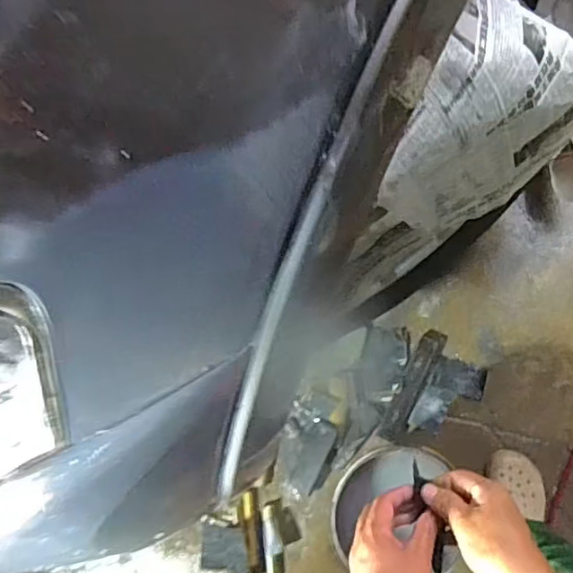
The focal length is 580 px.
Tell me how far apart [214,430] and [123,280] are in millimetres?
180

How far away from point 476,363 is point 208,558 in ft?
2.303

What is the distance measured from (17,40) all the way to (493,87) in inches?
19.46

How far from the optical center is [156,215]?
346 millimetres

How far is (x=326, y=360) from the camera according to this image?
1.256m

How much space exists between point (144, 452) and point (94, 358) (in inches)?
4.22

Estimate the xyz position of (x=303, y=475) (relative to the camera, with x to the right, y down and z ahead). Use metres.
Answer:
(0.045, 0.401, 1.262)

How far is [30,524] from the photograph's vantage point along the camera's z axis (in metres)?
0.488

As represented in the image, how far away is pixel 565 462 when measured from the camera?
44.75 inches

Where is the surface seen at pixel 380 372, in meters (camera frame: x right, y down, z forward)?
(0.208, 0.185, 1.242)

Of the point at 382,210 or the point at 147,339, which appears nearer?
the point at 147,339

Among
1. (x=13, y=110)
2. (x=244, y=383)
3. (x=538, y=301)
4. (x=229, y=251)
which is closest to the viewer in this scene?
(x=13, y=110)

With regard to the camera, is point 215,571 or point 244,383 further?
point 215,571

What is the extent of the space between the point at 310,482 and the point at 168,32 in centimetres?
110.0

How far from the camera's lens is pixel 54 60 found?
29.1 centimetres

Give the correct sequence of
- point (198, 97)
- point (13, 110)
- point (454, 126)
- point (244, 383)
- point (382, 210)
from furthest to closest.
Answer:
point (382, 210)
point (454, 126)
point (244, 383)
point (198, 97)
point (13, 110)

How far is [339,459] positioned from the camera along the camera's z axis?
124.0 cm

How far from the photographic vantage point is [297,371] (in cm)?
127.3

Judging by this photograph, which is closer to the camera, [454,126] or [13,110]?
[13,110]

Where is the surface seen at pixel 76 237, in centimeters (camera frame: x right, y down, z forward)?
(-10.5, -2.6, 33.4)

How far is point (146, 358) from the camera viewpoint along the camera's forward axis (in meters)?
0.409

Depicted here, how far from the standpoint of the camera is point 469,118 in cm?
62.7

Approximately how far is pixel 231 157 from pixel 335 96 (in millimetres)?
75
